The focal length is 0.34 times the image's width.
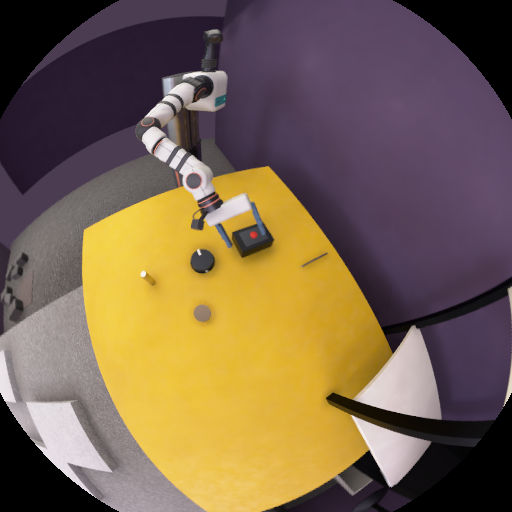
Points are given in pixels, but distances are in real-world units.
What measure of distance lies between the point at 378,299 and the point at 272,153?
135.6 centimetres

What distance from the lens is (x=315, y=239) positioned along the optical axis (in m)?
0.73

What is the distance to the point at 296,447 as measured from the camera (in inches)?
13.17

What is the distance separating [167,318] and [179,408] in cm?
31.2

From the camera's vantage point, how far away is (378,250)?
79.3 centimetres

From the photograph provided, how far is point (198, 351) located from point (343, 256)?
1009 millimetres

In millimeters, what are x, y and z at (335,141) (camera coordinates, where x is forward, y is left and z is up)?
(749, -437, 629)

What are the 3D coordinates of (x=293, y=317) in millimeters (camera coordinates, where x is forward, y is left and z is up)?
(565, -128, -211)

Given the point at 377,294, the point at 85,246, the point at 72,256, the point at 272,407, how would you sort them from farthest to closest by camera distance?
the point at 72,256
the point at 377,294
the point at 85,246
the point at 272,407

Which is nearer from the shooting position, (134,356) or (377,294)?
(134,356)

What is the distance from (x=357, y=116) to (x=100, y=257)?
134.0 centimetres

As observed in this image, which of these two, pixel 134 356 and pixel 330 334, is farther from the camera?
pixel 330 334

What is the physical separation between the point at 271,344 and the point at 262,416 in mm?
261

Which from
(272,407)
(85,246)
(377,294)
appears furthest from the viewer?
(377,294)

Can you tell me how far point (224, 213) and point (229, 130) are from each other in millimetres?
1978

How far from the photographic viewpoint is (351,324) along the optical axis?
0.58 m

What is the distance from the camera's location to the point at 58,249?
3.938 ft

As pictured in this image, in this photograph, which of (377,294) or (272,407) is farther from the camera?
(377,294)

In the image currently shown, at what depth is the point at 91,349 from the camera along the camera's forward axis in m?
0.41

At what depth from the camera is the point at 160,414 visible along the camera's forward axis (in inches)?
13.36

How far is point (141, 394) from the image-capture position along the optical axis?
35.8 centimetres

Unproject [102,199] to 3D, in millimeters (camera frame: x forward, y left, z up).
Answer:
(1618, 2057, 757)

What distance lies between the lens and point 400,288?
28.02 inches
